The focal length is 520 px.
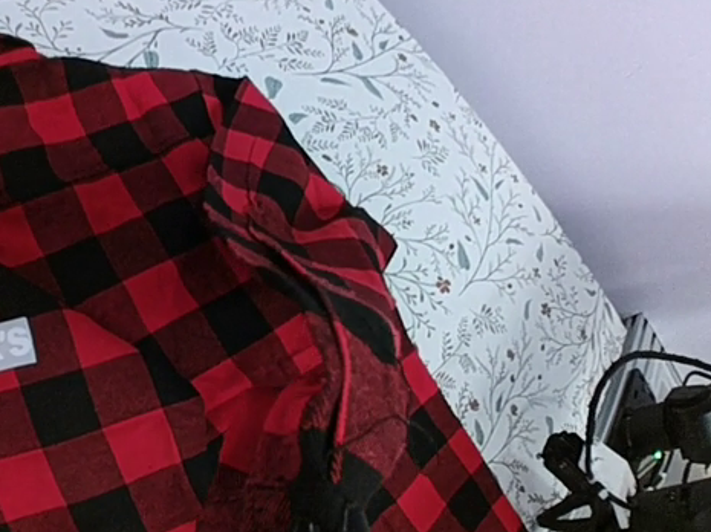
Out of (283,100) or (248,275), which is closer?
(248,275)

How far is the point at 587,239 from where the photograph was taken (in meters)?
0.714

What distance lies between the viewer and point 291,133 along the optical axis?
425mm

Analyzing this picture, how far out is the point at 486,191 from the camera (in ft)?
1.958

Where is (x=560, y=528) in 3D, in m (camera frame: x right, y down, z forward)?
(0.191, 0.240, 0.415)

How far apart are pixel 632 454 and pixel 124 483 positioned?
56.1 centimetres

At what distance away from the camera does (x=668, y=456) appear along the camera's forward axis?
597 mm

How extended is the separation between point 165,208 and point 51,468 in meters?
0.197

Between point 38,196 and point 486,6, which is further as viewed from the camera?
point 486,6

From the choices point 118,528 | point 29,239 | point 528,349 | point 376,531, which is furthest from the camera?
point 528,349

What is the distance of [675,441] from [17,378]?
0.632m

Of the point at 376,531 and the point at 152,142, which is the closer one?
the point at 376,531

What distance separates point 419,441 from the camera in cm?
40.2

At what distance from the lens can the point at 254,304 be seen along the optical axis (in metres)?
0.366

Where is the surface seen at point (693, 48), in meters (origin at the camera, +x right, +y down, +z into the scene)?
(0.407, -0.258, 0.498)

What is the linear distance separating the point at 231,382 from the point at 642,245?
60.2 centimetres

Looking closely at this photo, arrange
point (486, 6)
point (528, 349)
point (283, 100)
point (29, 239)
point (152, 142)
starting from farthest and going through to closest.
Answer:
point (486, 6), point (528, 349), point (283, 100), point (152, 142), point (29, 239)

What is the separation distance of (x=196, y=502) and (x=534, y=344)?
1.276ft

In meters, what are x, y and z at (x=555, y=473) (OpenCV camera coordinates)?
(0.157, 0.160, 0.364)

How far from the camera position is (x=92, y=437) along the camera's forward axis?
25.8 centimetres

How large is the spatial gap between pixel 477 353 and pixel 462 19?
18.09 inches

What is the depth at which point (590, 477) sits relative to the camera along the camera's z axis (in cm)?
35.2

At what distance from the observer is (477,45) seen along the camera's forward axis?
665 millimetres
